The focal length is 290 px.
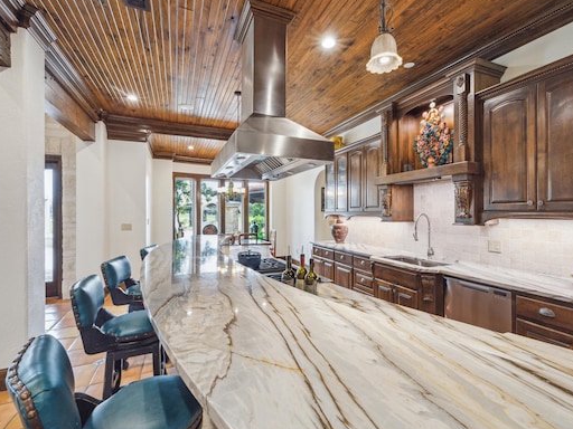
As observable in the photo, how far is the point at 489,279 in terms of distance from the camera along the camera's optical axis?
2243 millimetres

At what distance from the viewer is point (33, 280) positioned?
238 cm

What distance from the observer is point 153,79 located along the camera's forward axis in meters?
3.52

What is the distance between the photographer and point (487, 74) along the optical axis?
2611 mm

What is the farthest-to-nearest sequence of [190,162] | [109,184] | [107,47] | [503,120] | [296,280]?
[190,162]
[109,184]
[107,47]
[503,120]
[296,280]

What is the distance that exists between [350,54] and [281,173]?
1335 mm

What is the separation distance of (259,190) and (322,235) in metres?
2.56

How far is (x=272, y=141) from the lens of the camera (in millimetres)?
2098

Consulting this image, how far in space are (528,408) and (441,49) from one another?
9.90 feet

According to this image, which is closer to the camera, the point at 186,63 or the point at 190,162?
the point at 186,63

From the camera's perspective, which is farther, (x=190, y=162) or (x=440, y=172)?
(x=190, y=162)

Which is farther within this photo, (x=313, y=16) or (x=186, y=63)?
(x=186, y=63)

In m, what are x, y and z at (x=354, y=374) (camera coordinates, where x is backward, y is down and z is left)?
(-0.77, 0.42, -0.18)

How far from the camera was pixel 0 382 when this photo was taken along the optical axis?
88.4 inches

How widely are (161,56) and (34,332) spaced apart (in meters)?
2.71

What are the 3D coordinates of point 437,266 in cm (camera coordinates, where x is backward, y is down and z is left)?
(-292, 52, -152)

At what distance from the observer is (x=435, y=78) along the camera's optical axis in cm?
312

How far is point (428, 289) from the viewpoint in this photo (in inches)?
107

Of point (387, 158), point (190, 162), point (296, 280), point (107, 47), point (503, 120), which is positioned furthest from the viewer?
point (190, 162)

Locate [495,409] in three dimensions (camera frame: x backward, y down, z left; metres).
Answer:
(-0.65, 0.44, -0.47)

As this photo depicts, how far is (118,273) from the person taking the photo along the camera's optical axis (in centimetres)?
231

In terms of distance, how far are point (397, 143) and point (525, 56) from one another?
141cm

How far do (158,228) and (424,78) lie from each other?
6.30 meters
